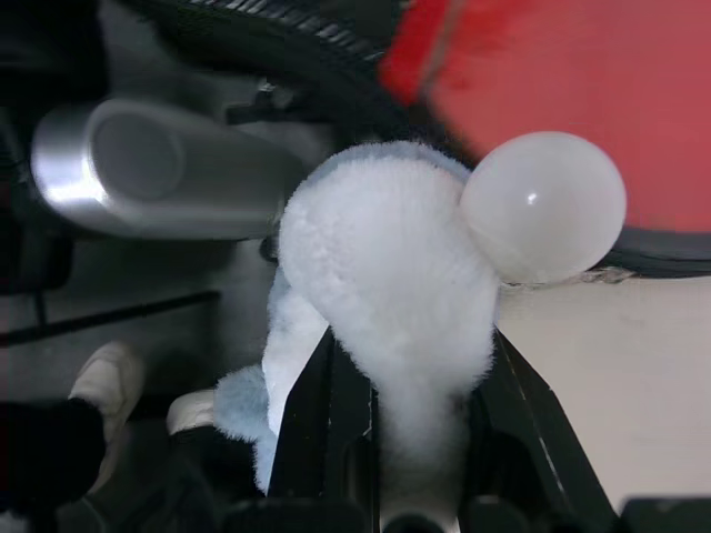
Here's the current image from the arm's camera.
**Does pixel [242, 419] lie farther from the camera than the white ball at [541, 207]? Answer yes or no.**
Yes

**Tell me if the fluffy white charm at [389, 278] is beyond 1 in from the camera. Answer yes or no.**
Yes

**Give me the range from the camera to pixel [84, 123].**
9.1 in

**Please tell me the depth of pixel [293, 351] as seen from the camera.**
3.4 in

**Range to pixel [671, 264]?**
6.9 in

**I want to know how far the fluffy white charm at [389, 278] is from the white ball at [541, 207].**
1.0 in

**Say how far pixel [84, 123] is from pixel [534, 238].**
9.8 in

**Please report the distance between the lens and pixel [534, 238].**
2.5 in

